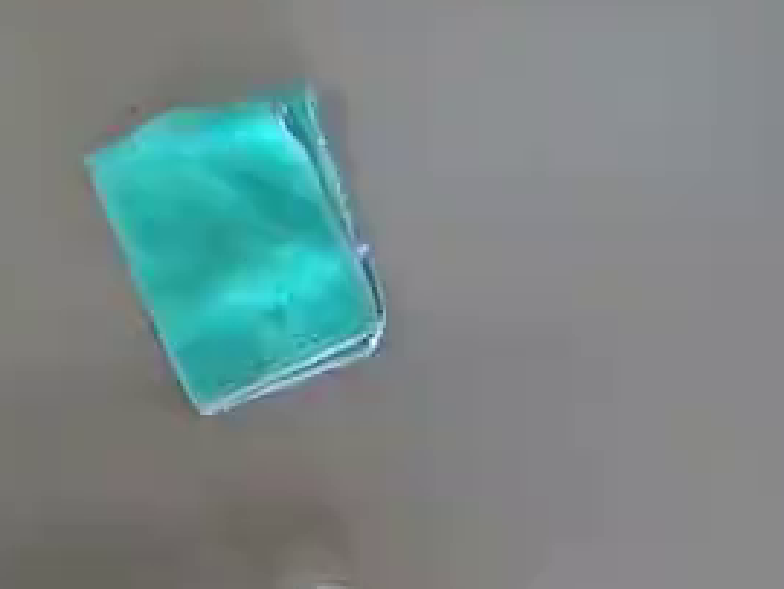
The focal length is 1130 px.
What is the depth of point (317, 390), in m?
0.597
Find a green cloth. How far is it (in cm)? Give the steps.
Location: (227, 210)
Opposite edges: (192, 109), (293, 381)
Size in pixels = √((293 - 192)² + (381 - 109)²) = 290 px
Real size ≈ 14.7 cm
Distance from the camera = focal length × real size / size in pixels = 1130 × 14.7 / 290 = 57.3 cm
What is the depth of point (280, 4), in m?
0.570
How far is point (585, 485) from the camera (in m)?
0.602
